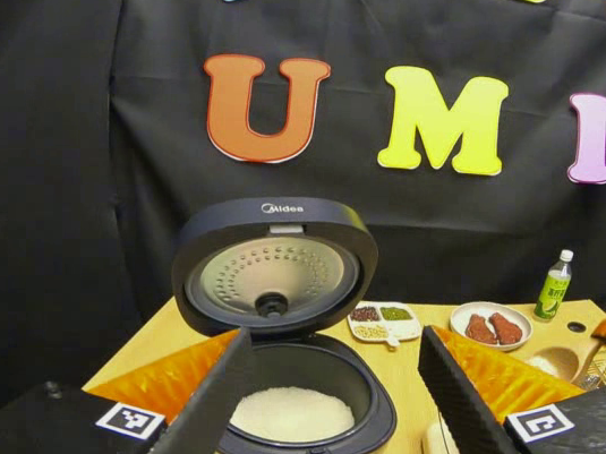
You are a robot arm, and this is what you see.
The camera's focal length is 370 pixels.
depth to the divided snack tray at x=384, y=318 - 0.763 meters
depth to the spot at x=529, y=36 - 0.711 meters
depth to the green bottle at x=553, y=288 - 0.701 meters
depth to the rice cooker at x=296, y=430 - 0.406 meters
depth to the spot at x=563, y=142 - 0.773 meters
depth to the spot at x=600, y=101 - 0.695 meters
